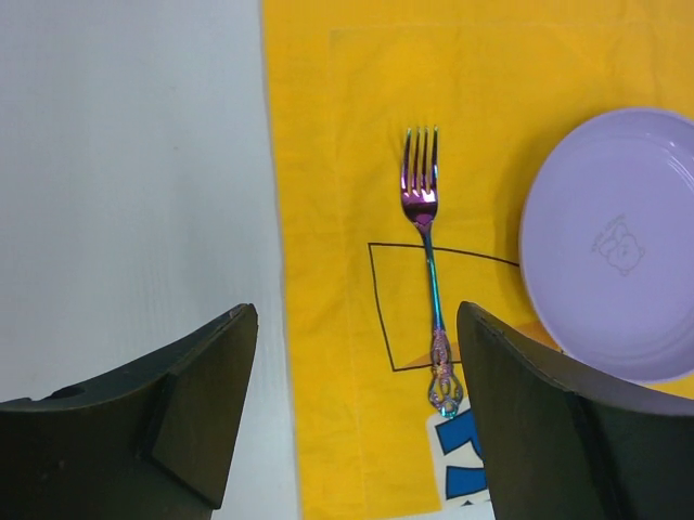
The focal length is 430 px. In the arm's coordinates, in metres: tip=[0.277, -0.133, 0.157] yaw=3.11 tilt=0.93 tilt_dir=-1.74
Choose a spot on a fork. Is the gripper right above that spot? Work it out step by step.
Fork: pixel (433, 284)
Going straight down, the gripper lands at: (319, 298)
Error right in the picture: about 0.081 m
Error up in the picture: about 0.010 m
Picture right, in the arm's axes = (cos(yaw), sin(yaw)) = (cos(3.11), sin(3.11)) = (-1.000, 0.032)
Picture up, in the arm's axes = (-sin(yaw), cos(yaw)) = (-0.032, -1.000)
Move = error right * picture right + error up * picture up = 0.081 * (-1.000, 0.032) + 0.010 * (-0.032, -1.000) = (-0.081, -0.007) m
Goal = tip + move = (0.277, -0.133) + (-0.081, -0.007) = (0.196, -0.140) m
Length of the move = sqrt((-0.081)^2 + (-0.007)^2) = 0.081 m
Lined up (within 0.02 m)? 0.081 >= 0.02, so no
